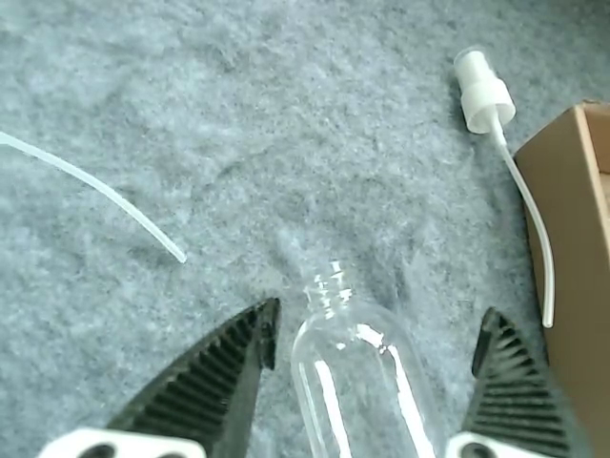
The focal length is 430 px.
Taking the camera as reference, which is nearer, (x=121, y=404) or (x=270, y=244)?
(x=121, y=404)

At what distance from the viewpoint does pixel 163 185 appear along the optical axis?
16.7 centimetres

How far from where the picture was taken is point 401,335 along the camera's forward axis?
0.17 meters

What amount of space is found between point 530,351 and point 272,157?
0.12 metres

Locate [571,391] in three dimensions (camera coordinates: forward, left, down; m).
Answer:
(0.171, -0.102, 0.064)

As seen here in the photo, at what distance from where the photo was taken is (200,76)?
19.0cm

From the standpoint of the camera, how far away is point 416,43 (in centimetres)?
23.6

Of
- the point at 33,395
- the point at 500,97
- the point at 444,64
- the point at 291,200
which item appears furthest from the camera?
the point at 444,64

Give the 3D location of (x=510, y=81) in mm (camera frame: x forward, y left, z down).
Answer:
(247, -111, -84)

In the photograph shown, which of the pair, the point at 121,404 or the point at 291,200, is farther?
the point at 291,200

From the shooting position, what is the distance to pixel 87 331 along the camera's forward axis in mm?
143

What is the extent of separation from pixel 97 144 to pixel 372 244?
0.12 meters

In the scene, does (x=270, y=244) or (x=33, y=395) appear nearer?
(x=33, y=395)

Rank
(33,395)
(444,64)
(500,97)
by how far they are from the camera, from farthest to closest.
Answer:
(444,64)
(500,97)
(33,395)

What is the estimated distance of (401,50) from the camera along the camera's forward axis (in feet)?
0.76

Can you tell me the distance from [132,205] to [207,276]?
3.9cm

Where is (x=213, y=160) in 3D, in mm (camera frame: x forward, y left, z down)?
(177, 42, -28)

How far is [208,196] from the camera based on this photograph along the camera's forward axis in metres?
0.17

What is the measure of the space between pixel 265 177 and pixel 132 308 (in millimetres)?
72

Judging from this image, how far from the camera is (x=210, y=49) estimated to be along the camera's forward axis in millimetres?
196

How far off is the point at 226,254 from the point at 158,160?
0.152ft

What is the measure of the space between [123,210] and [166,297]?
1.44 inches

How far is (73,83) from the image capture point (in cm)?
17.2
